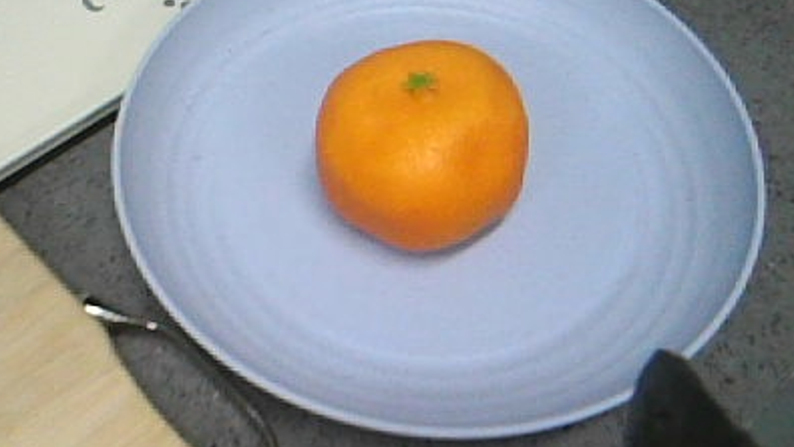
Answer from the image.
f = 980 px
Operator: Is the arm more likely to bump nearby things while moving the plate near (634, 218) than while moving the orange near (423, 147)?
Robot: Yes.
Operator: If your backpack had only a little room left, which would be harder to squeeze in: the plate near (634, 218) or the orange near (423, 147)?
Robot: The plate.
